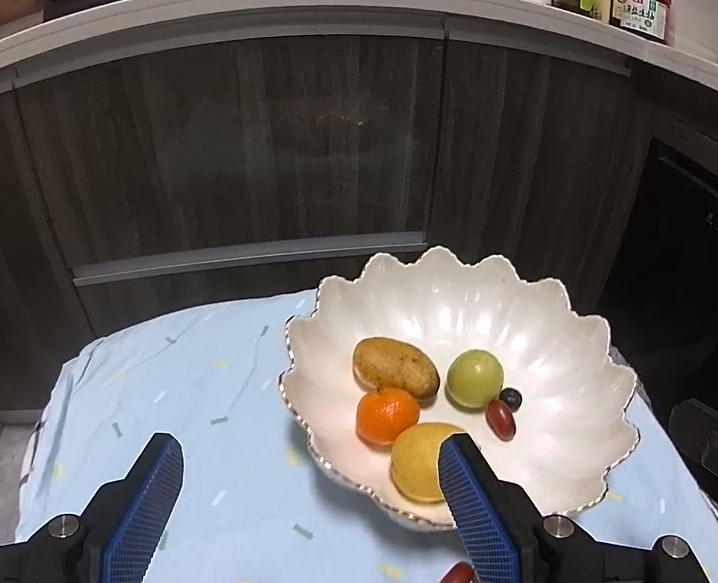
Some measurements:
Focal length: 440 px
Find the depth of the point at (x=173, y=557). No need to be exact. about 23 centimeters
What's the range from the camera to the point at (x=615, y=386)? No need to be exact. about 31 centimeters
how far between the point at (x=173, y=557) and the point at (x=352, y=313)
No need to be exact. about 25 centimeters
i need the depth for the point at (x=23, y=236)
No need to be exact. about 53 centimeters
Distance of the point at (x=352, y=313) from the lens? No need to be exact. about 39 centimeters
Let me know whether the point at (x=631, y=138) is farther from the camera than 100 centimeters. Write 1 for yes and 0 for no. 0
